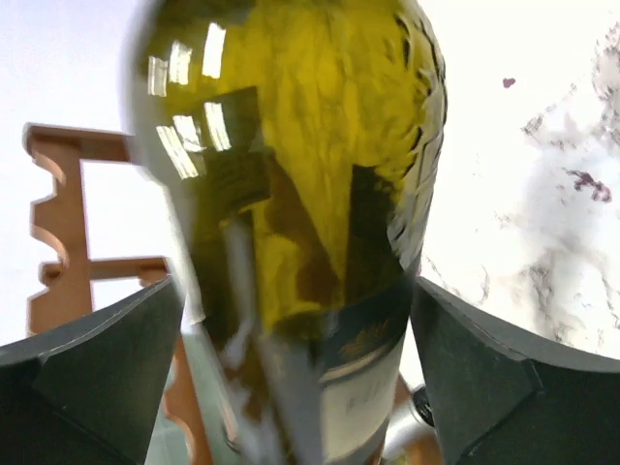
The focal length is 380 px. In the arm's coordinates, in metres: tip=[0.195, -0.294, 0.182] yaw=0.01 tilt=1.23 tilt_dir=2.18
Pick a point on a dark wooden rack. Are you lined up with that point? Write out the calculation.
Dark wooden rack: at (58, 223)
Spot straight below the gripper: (524, 269)
Error right in the image ≈ -0.237 m
Error up in the image ≈ 0.032 m
Image right, in the arm's axes = (cos(yaw), sin(yaw)) = (cos(0.01), sin(0.01)) = (1.000, 0.010)
Image up, in the arm's axes = (-sin(yaw), cos(yaw)) = (-0.010, 1.000)
Move = error right × image right + error up × image up = -0.237 × (1.000, 0.010) + 0.032 × (-0.010, 1.000) = (-0.237, 0.030) m
Target = tip + move = (0.195, -0.294) + (-0.237, 0.030) = (-0.042, -0.264) m
Length of the move = √((-0.237)² + 0.030²) = 0.239 m
Lined up (within 0.02 m)? 0.239 ≥ 0.02, so no
